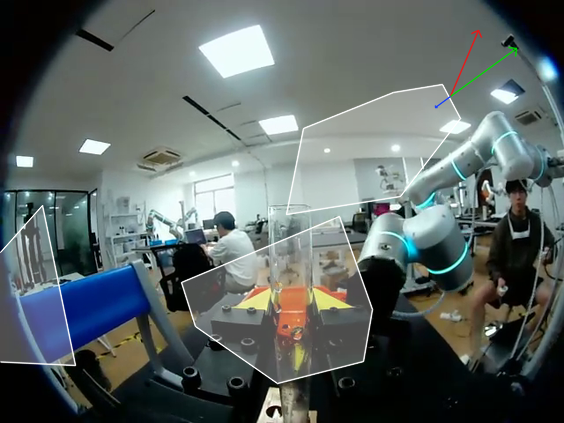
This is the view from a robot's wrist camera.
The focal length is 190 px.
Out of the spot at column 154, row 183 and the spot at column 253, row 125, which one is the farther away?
spot at column 154, row 183

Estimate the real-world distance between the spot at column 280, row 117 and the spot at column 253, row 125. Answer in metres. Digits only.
0.50

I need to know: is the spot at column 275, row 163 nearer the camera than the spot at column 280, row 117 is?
No.

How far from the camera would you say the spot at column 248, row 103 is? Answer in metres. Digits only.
2.15

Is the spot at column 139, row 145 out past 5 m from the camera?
No.

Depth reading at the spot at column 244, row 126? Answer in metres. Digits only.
2.83

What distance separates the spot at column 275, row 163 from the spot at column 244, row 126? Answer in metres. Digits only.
2.24

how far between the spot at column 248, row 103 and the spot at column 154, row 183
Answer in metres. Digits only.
3.89

